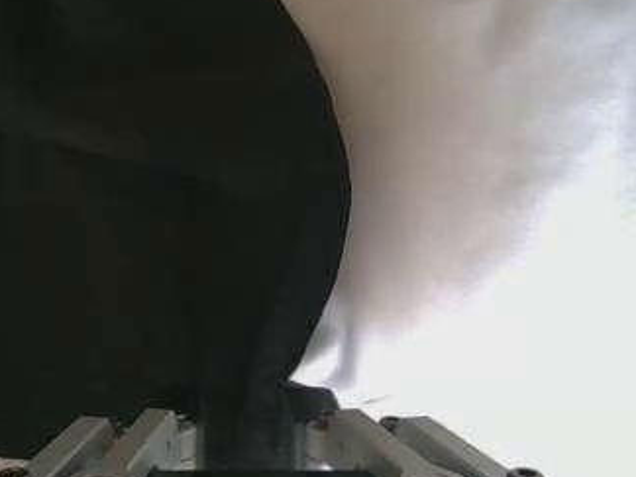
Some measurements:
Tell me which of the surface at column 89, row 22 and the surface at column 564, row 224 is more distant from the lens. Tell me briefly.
the surface at column 89, row 22
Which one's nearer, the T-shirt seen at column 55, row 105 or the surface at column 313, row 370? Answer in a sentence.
The nearer one is the surface at column 313, row 370.
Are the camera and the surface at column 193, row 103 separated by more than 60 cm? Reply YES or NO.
NO
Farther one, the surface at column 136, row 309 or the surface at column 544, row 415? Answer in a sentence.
I think the surface at column 136, row 309.
